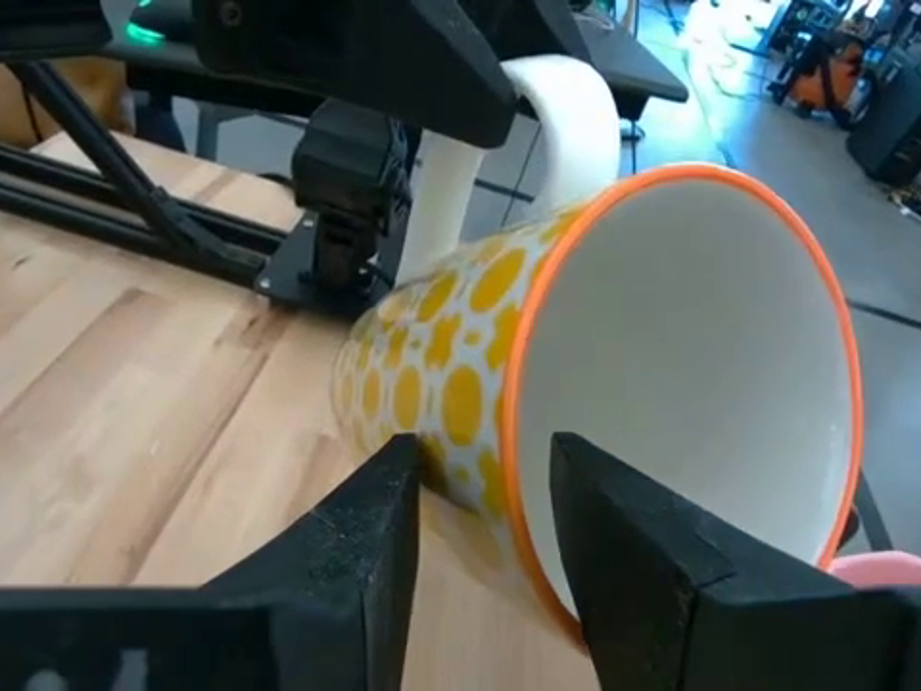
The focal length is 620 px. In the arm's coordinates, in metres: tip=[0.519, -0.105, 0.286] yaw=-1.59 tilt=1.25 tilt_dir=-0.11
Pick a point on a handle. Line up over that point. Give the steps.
Handle: at (559, 83)
Spot straight below the gripper: (492, 455)
Offset right in the picture ≈ -0.001 m
Offset up in the picture ≈ 0.042 m
Picture right, in the arm's axes = (cos(yaw), sin(yaw)) = (cos(-1.59), sin(-1.59)) = (-0.019, -1.000)
Picture up, in the arm's axes = (-sin(yaw), cos(yaw)) = (1.000, -0.019)
Move = offset right · picture right + offset up · picture up = -0.001 · (-0.019, -1.000) + 0.042 · (1.000, -0.019) = (0.042, 0.000) m
Goal = tip + move = (0.519, -0.105) + (0.042, 0.000) = (0.561, -0.105) m
Length of the move = √(0.042² + 0.000²) = 0.042 m
Lined up before moving (within 0.02 m)? 0.042 ≥ 0.02, so no
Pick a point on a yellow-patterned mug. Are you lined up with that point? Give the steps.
Yellow-patterned mug: at (636, 325)
Spot straight below the gripper: (492, 455)
Offset right in the picture ≈ 0.036 m
Offset up in the picture ≈ 0.042 m
Picture right, in the arm's axes = (cos(yaw), sin(yaw)) = (cos(-1.59), sin(-1.59)) = (-0.019, -1.000)
Picture up, in the arm's axes = (-sin(yaw), cos(yaw)) = (1.000, -0.019)
Move = offset right · picture right + offset up · picture up = 0.036 · (-0.019, -1.000) + 0.042 · (1.000, -0.019) = (0.041, -0.037) m
Goal = tip + move = (0.519, -0.105) + (0.041, -0.037) = (0.560, -0.142) m
Length of the move = √(0.041² + (-0.037)²) = 0.055 m
Lined up (within 0.02 m)? 0.055 ≥ 0.02, so no
